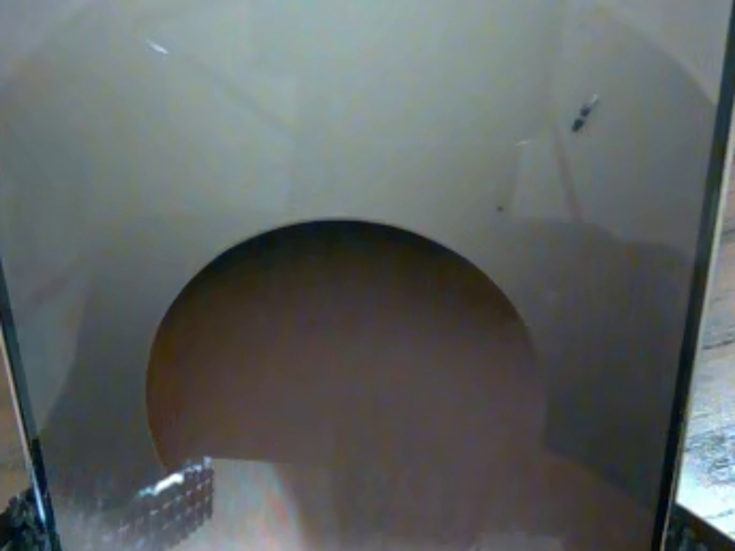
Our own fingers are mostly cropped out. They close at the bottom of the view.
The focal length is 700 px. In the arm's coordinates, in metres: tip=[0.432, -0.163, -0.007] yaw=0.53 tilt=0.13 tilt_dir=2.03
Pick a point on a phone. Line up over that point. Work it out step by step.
Phone: pixel (343, 138)
Spot straight below the gripper: (349, 547)
Offset right in the picture ≈ -0.001 m
Offset up in the picture ≈ 0.056 m
Picture right, in the arm's axes = (cos(yaw), sin(yaw)) = (cos(0.53), sin(0.53)) = (0.863, 0.506)
Picture up, in the arm's axes = (-sin(yaw), cos(yaw)) = (-0.506, 0.863)
Move = offset right × picture right + offset up × picture up = -0.001 × (0.863, 0.506) + 0.056 × (-0.506, 0.863) = (-0.029, 0.048) m
Target = tip + move = (0.432, -0.163) + (-0.029, 0.048) = (0.403, -0.115) m
Length of the move = √((-0.029)² + 0.048²) = 0.056 m
Lined up before the move (within 0.02 m)? 0.056 ≥ 0.02, so no
